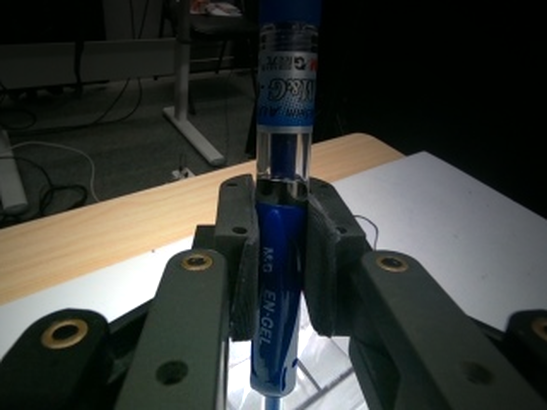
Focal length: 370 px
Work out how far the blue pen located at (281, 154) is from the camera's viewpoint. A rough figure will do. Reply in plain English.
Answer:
I'd estimate 0.10 m.
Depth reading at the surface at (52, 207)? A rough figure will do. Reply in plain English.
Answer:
Roughly 1.19 m from the viewpoint.
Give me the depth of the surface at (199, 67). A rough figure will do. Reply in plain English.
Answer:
About 2.15 m.
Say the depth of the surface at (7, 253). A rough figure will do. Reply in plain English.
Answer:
The depth is 0.29 m.
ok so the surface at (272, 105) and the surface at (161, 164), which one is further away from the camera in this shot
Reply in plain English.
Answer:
The surface at (161, 164) is deeper.
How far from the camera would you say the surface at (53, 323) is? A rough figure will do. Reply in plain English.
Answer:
That's 0.06 m.
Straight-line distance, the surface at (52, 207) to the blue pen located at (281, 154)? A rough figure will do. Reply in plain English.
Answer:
~1.32 m
